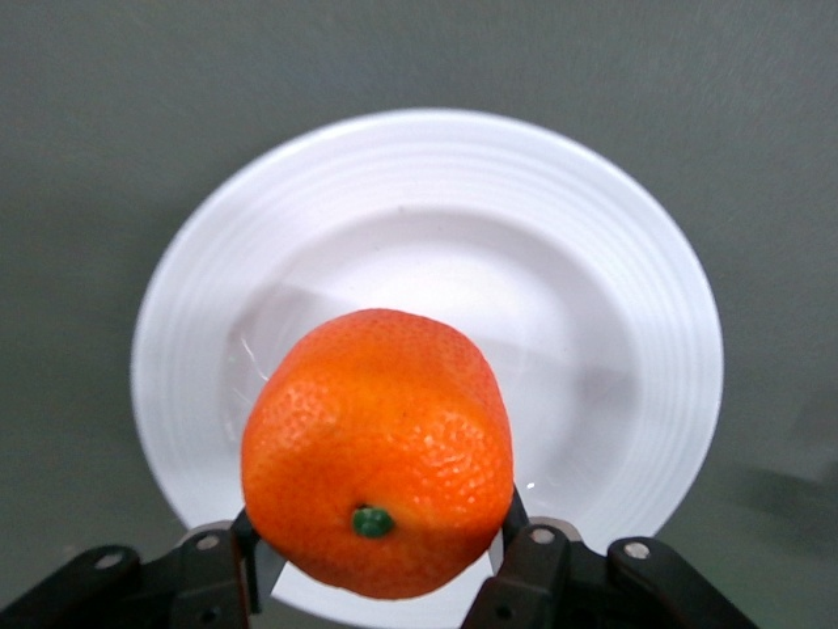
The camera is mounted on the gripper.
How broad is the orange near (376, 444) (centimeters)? About 6.5 centimeters.
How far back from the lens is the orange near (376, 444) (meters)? About 0.108 meters.
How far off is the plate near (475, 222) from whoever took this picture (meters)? About 0.180 meters.
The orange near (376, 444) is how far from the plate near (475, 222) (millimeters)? About 98 millimeters.
